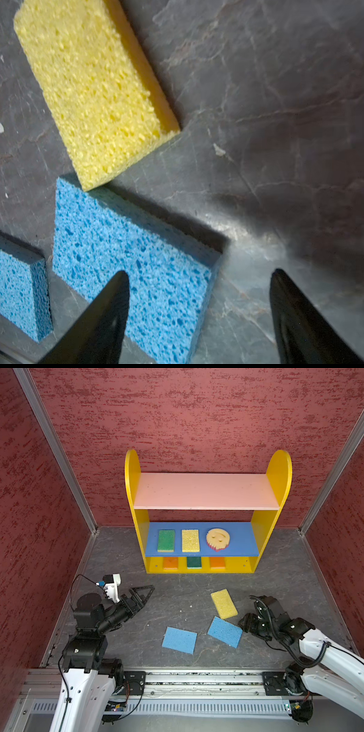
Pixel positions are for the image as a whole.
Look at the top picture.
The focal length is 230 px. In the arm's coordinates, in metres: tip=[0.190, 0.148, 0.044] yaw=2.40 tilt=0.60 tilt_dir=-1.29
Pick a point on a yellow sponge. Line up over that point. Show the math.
Yellow sponge: pixel (91, 75)
Where the gripper would land: (225, 245)
Offset right in the picture ≈ -0.075 m
Offset up in the picture ≈ 0.083 m
Picture right, in the arm's axes = (cos(yaw), sin(yaw)) = (cos(2.40), sin(2.40)) = (-0.737, 0.675)
Picture up, in the arm's axes = (-sin(yaw), cos(yaw)) = (-0.675, -0.737)
Move = offset right × picture right + offset up × picture up = -0.075 × (-0.737, 0.675) + 0.083 × (-0.675, -0.737) = (-0.001, -0.112) m
Goal = tip + move = (0.190, 0.148) + (-0.001, -0.112) = (0.189, 0.036) m
Length of the move = √((-0.001)² + (-0.112)²) = 0.112 m
Already lined up (within 0.02 m)? 0.112 ≥ 0.02, so no
